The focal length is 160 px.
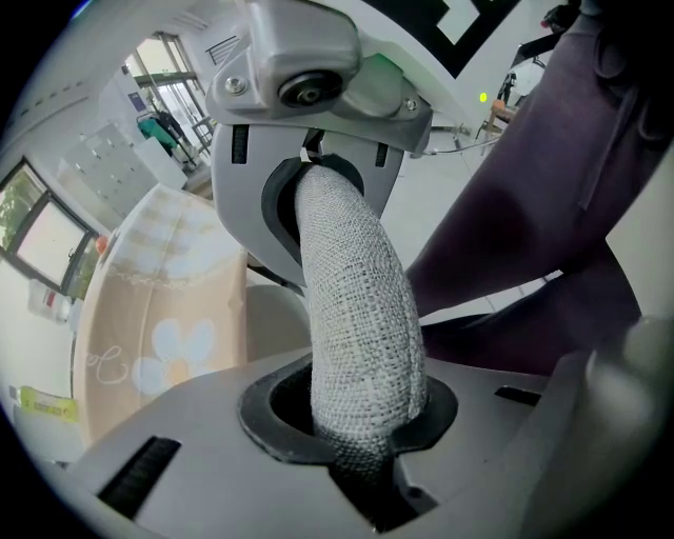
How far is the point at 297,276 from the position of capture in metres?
0.11

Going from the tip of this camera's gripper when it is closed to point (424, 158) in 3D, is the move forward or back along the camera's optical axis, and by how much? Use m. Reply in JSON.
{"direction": "forward", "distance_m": 1.078}

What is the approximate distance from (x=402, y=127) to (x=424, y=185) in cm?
131.2

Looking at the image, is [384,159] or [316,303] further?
[384,159]

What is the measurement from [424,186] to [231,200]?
1362mm

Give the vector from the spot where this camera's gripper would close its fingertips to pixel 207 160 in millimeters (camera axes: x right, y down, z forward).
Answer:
(-2414, -2045, 1975)

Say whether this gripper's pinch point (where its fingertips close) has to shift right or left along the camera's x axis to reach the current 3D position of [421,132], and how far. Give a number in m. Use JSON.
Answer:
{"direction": "right", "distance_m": 0.040}

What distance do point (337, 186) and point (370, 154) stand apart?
0.03 meters

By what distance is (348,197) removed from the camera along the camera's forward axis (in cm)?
6.6

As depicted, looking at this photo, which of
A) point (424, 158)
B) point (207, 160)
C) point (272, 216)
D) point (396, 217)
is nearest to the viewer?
point (272, 216)

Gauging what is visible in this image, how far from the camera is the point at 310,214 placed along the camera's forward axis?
6.8 centimetres

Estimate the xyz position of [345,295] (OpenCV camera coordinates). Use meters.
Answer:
(0.002, 0.009, 0.052)

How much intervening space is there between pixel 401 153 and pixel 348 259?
3.03 inches

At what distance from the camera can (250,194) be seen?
0.207 ft

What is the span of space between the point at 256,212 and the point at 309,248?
0.112ft

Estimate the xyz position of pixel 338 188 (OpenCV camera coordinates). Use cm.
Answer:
(0.0, -3.7, 6.8)

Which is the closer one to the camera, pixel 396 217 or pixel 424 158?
pixel 396 217

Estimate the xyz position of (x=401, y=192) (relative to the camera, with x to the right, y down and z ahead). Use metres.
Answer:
(0.458, -0.561, 1.054)

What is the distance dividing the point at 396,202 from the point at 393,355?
115.4 centimetres

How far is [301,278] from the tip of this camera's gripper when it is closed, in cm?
5.8

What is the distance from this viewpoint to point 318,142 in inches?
2.54

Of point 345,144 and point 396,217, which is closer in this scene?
point 345,144

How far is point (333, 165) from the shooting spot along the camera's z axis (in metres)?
0.07

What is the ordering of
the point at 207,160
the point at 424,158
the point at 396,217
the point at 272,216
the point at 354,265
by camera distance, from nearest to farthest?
the point at 354,265
the point at 272,216
the point at 396,217
the point at 424,158
the point at 207,160

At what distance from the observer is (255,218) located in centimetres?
7.2

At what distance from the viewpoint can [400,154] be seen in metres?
0.08

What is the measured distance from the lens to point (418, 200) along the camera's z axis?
1015 millimetres
